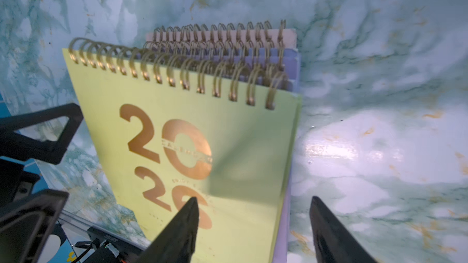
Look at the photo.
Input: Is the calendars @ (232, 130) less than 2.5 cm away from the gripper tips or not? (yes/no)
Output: No
